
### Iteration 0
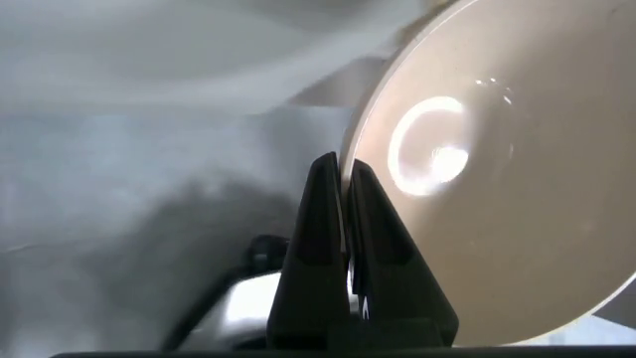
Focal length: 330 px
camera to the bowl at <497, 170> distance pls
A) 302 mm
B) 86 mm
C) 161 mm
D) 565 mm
C
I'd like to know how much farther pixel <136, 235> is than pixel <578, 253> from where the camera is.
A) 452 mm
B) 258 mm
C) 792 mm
A
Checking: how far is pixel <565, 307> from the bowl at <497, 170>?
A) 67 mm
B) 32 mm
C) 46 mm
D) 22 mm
A
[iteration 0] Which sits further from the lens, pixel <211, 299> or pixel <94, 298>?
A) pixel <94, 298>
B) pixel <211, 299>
A

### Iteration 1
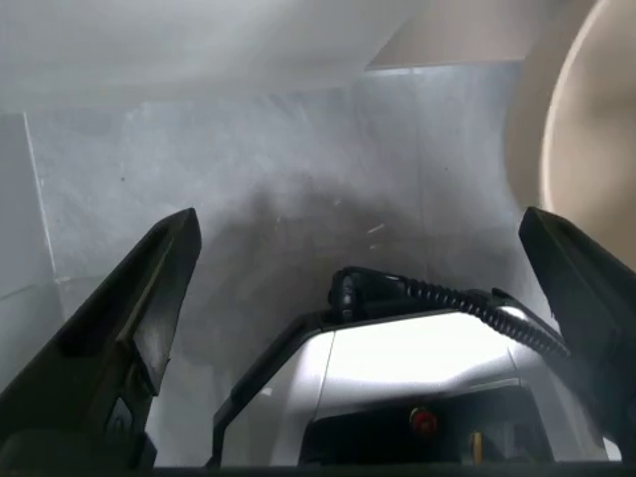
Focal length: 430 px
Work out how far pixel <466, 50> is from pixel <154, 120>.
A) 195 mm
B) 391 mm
B
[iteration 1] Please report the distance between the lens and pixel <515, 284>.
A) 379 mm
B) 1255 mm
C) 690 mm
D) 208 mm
C
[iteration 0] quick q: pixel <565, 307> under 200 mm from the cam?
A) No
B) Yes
B

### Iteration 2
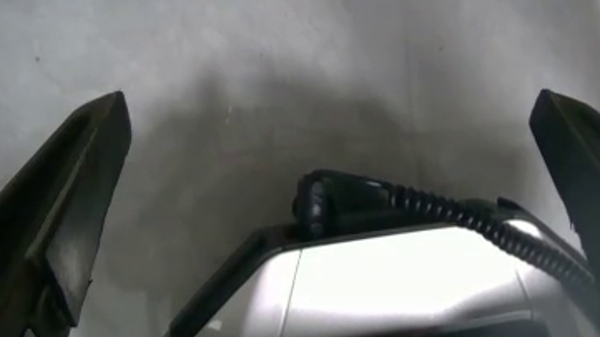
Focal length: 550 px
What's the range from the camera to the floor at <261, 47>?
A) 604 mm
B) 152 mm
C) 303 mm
A
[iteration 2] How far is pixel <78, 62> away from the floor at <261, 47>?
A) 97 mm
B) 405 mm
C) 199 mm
C
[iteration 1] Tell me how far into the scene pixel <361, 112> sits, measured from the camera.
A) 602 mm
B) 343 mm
A
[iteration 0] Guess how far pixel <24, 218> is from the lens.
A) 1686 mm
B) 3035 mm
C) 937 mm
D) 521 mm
D
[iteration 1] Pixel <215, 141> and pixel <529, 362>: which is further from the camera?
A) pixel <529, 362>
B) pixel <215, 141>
B
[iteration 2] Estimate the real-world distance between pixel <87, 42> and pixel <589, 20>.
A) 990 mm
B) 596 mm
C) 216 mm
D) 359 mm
B
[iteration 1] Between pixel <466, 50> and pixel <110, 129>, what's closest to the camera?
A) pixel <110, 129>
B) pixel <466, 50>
B
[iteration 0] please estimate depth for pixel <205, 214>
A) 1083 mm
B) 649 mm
B
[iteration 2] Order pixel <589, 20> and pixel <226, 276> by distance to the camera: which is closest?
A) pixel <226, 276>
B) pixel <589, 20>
A
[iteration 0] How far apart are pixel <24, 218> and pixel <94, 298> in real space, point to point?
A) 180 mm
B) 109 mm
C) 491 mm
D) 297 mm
A
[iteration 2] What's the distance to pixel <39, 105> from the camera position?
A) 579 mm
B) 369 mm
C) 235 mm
A
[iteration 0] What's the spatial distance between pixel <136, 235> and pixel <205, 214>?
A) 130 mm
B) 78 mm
A
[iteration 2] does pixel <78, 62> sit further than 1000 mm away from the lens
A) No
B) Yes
A
